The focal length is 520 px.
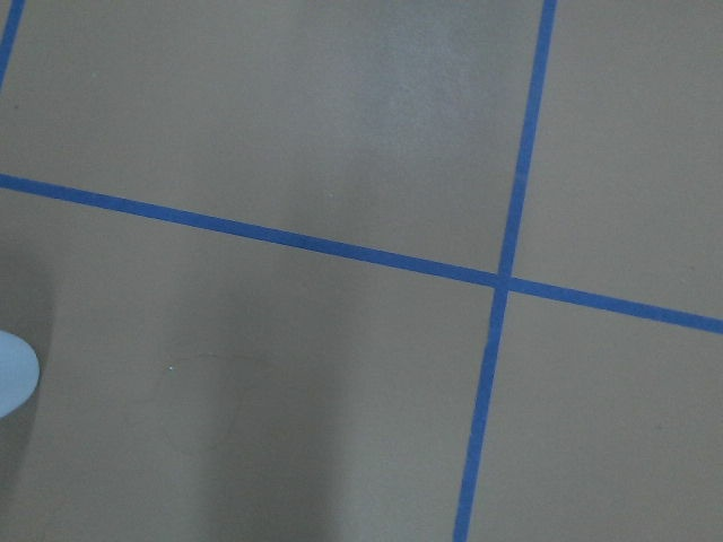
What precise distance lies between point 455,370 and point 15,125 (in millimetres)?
376

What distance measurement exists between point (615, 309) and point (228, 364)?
284 millimetres

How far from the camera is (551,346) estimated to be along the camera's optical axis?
0.38 metres

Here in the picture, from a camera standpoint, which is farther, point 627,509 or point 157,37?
point 157,37

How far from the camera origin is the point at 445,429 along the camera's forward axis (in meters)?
0.37

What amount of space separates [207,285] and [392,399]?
0.16 metres

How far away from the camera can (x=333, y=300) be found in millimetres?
380

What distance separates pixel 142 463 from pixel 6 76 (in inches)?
12.14

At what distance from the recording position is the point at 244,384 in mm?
375

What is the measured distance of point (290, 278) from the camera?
38.1 centimetres

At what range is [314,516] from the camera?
0.37 metres

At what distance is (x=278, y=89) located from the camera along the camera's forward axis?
15.46 inches

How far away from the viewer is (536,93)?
393 mm

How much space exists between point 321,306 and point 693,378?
0.27m

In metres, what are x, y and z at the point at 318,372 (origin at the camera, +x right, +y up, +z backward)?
(-0.032, -0.074, -0.376)

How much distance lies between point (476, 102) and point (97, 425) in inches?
14.33

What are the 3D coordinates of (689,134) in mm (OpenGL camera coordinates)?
(247, 101, -391)

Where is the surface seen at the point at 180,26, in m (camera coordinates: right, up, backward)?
(-0.139, 0.185, -0.397)

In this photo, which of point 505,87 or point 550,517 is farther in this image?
point 505,87

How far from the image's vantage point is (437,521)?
1.204ft
